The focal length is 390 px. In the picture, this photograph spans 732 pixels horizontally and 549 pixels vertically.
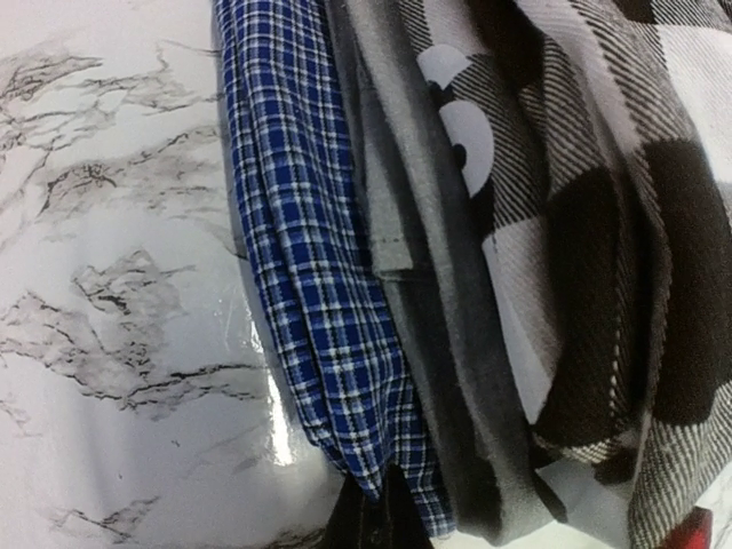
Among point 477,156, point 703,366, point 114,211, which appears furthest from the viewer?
point 114,211

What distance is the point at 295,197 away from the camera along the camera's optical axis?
0.284 feet

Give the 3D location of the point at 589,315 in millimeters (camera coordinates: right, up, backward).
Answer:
(30, -5, -48)

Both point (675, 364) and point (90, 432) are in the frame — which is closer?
point (675, 364)

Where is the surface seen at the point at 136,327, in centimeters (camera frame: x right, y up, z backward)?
(-6.3, -1.2, -8.9)

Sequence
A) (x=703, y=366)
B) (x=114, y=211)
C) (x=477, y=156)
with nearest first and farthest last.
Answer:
1. (x=703, y=366)
2. (x=477, y=156)
3. (x=114, y=211)

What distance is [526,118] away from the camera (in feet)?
0.207

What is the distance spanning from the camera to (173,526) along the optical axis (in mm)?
78

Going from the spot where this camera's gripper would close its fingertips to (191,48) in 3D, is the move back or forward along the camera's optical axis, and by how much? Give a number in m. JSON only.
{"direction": "forward", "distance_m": 0.019}

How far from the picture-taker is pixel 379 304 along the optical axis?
0.092 meters

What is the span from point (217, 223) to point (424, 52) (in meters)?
0.071

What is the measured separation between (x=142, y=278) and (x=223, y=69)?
0.229 ft

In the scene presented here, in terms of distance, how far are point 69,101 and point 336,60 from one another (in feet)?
0.305

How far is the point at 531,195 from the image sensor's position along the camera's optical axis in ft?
0.202

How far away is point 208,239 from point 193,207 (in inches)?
0.43

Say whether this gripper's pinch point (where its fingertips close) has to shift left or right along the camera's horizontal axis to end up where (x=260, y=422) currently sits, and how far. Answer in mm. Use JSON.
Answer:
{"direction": "left", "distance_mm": 31}

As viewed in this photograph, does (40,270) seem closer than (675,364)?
No

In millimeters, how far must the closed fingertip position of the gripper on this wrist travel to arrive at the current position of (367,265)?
57

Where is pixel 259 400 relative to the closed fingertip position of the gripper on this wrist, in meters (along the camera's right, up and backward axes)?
(-0.031, 0.022, -0.003)

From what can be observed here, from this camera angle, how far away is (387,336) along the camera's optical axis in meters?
0.090

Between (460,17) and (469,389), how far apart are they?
8.0cm

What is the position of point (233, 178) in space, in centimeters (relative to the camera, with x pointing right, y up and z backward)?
(-3.8, 2.8, -9.9)

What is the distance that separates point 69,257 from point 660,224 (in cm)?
13.0

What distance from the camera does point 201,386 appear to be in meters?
0.091

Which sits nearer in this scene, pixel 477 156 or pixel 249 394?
pixel 477 156

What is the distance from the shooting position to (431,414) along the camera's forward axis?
8.8 centimetres

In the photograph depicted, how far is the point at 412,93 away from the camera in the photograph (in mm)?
81
